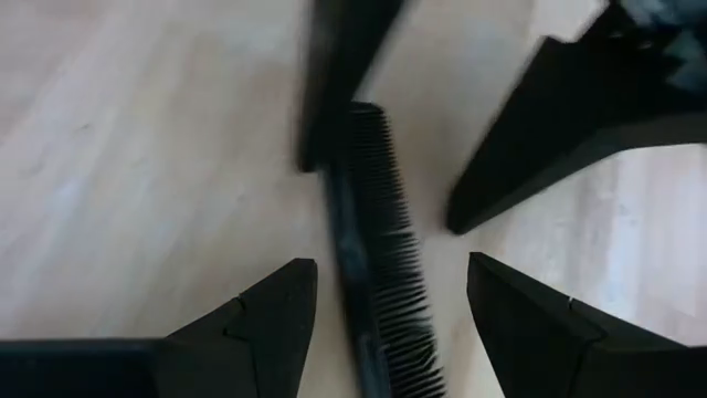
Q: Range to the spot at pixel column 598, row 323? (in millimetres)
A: Estimated at 63mm.
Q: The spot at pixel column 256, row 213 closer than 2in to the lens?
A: no
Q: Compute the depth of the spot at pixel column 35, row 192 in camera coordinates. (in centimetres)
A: Approximately 7.7cm.
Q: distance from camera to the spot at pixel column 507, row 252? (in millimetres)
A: Estimated at 125mm.
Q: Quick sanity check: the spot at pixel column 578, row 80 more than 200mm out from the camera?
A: no
